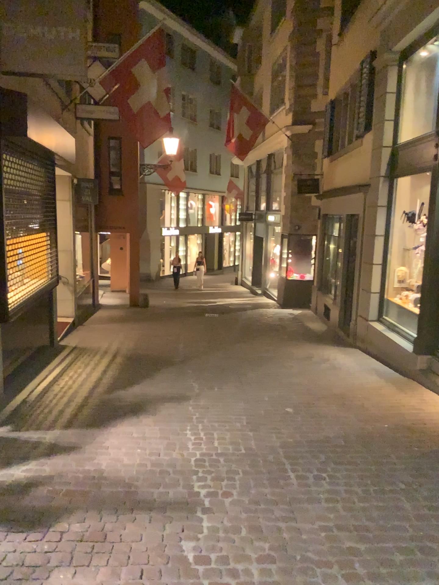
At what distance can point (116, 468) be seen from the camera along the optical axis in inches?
136

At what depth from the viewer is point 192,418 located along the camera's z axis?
180 inches

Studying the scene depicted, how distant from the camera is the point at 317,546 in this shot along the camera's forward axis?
264 cm

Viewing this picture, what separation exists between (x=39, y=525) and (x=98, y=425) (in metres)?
1.58

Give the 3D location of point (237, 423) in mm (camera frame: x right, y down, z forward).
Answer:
(177, 1264, 4496)

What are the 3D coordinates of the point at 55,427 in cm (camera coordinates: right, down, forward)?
(-142, 123, 422)

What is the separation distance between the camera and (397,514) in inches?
118

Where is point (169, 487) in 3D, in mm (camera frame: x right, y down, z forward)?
(-329, 1336, 3236)

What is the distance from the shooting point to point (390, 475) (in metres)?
3.50

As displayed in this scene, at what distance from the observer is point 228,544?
2.64 meters

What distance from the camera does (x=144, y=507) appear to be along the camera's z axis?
9.72 feet

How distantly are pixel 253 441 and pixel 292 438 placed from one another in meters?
0.35

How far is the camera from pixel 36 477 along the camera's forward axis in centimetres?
329

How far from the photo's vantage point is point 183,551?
2.56m
